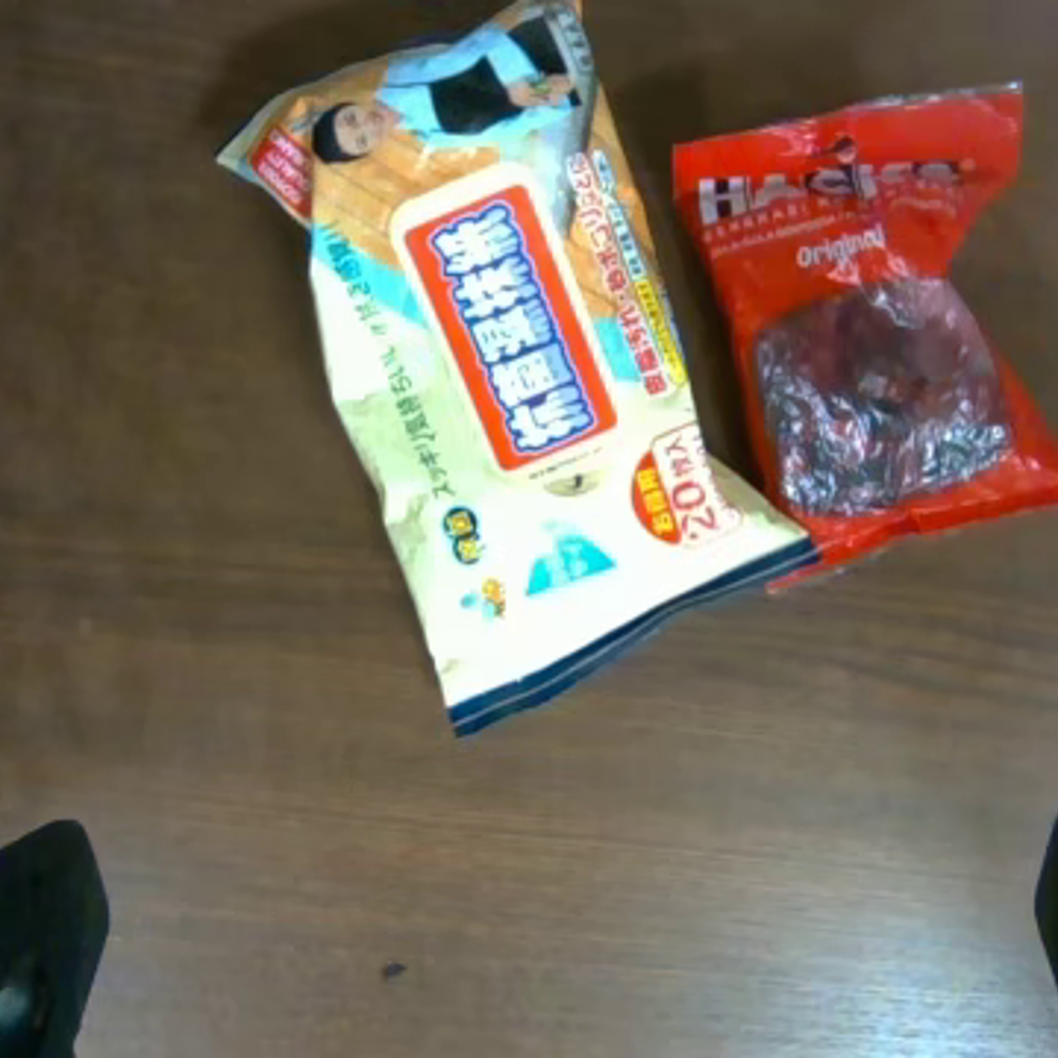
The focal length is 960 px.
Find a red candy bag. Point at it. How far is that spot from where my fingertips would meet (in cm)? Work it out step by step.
Where the fingertips would meet: pixel (569, 869), depth ≈ 9.5 cm
Red candy bag: pixel (833, 201), depth ≈ 32.3 cm
Ahead = object depth − fingertip depth = 32.3 − 9.5 = 22.8 cm
Right of the fingertips ≈ 8.7 cm
Down from the fingertips ≈ -14.6 cm
Straight-line distance = √(ahead² + right² + down²) = √(22.8² + 8.7² + (-14.6)²) = 28.4 cm
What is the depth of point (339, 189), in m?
0.297
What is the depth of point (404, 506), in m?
0.319
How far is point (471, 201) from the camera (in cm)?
30.2
